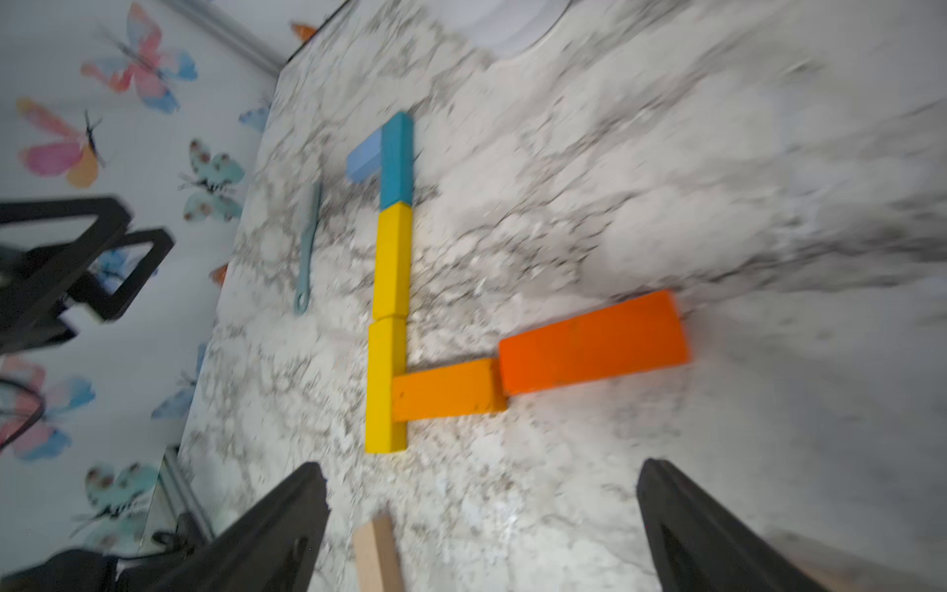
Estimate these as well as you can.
Q1. Please say if the coloured wooden building blocks at [392, 257] is on the left or right of the tool.
A1. left

Q2. Work out how far the coloured wooden building blocks at [392, 257] is from the camera's viewpoint.
A2. approx. 27.0 cm

